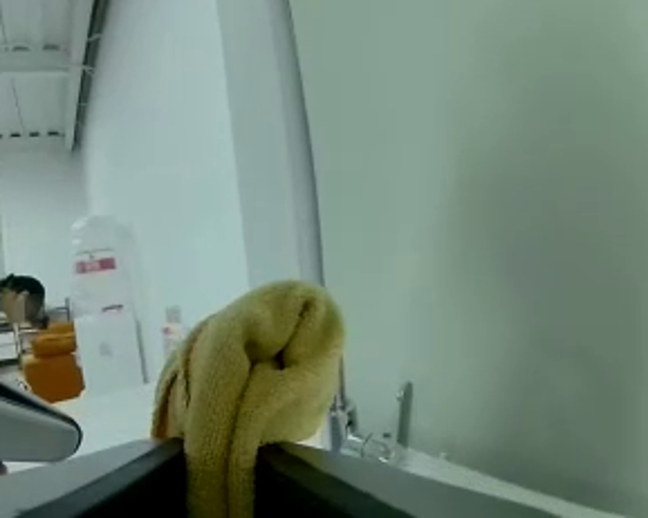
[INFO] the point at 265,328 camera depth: 10 centimeters.
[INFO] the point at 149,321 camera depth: 122 centimeters.
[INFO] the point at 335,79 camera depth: 60 centimeters.
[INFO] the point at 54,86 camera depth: 211 centimeters.
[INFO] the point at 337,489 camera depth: 7 centimeters.
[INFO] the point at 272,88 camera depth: 64 centimeters.
